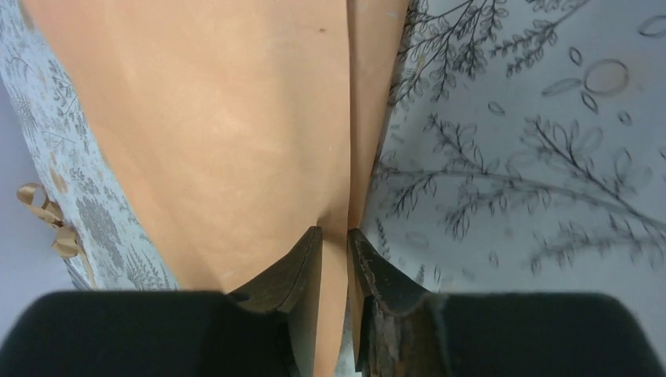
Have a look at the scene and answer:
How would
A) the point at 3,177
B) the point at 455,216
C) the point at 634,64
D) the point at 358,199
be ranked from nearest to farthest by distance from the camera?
the point at 634,64 < the point at 455,216 < the point at 358,199 < the point at 3,177

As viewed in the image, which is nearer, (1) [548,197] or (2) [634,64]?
(2) [634,64]

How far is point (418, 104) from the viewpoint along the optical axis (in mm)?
123

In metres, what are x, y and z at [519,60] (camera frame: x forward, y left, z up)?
(0.099, -0.054, 0.039)

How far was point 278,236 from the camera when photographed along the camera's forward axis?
175 mm

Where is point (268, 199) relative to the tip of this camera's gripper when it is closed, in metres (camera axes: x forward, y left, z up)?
(0.020, 0.033, 0.015)

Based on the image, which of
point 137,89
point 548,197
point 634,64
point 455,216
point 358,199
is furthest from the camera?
point 137,89

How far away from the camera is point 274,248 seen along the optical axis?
0.589ft

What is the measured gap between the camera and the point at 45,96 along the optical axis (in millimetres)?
415

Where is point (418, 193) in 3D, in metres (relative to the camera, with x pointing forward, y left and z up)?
(0.135, -0.033, 0.000)

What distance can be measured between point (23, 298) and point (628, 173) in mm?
963

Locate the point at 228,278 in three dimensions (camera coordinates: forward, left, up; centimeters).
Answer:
(20.5, 6.6, -5.2)

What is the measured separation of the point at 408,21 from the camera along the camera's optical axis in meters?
0.116

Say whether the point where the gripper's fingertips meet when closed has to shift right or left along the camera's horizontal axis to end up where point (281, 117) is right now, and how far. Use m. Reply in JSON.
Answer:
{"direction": "left", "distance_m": 0.023}

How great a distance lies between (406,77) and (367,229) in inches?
2.73

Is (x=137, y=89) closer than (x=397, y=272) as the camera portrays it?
No

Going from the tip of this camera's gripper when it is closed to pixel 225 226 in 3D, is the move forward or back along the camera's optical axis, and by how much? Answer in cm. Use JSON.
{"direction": "forward", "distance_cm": 3.8}

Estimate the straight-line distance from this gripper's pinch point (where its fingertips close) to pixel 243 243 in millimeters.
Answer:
63

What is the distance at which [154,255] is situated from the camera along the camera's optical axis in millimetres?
353

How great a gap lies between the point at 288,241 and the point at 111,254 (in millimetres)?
403

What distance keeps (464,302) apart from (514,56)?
9.4cm

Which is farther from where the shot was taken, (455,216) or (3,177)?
(3,177)

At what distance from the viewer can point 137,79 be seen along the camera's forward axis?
0.566 ft

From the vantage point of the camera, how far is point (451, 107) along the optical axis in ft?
0.381

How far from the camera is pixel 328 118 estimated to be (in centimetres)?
13.7

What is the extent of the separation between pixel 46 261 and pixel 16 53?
471 mm

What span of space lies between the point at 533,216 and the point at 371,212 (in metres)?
0.064
